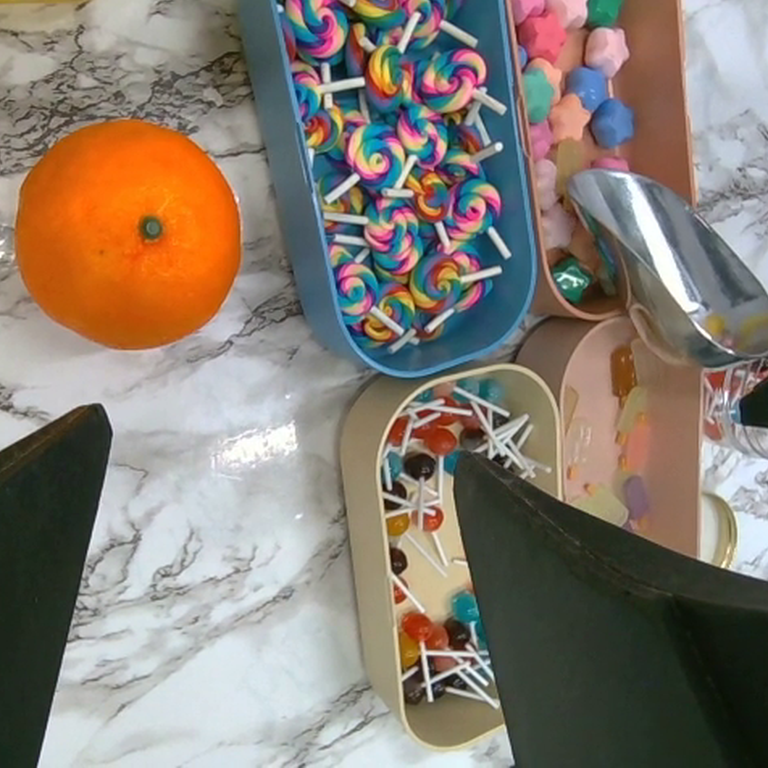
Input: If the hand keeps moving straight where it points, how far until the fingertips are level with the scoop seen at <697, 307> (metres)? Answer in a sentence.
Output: Ignoring sideways offset, the scoop seen at <697, 307> is ahead of the fingertips along the gripper's axis by 0.115 m.
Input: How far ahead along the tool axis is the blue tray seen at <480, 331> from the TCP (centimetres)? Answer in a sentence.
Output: Depth-wise, along the approach, the blue tray seen at <480, 331> lies in front of the fingers by 12.6 cm.
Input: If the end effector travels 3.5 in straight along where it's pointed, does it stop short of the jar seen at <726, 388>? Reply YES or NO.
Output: YES
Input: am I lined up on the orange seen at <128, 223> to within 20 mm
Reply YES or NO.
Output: NO
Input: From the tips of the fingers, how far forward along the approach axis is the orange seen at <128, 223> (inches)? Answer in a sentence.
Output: Along the gripper's pointing direction, the orange seen at <128, 223> lies ahead of the fingertips by 3.0 in.
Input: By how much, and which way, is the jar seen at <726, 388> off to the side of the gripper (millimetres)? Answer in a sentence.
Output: Measured sideways from the fingers, the position of the jar seen at <726, 388> is 249 mm to the right.
